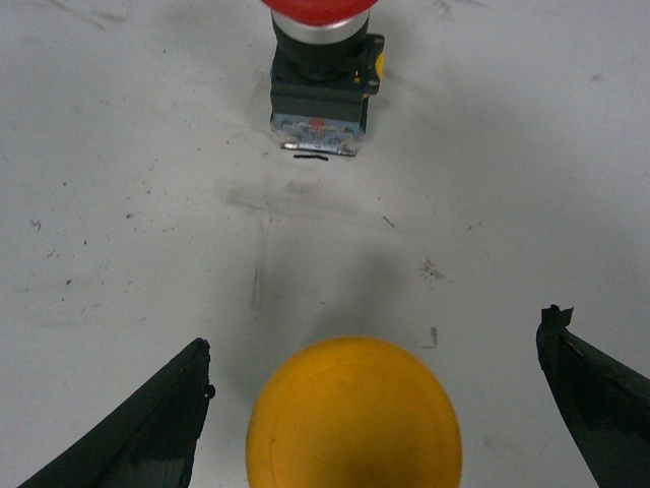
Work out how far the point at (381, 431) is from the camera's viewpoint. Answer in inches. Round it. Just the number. 3
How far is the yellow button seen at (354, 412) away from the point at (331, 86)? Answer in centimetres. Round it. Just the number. 10
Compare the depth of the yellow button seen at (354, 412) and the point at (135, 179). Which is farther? point at (135, 179)
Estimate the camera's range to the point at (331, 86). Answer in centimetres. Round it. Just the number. 13
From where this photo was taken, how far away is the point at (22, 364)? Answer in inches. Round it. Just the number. 6
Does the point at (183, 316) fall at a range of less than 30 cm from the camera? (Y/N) Y
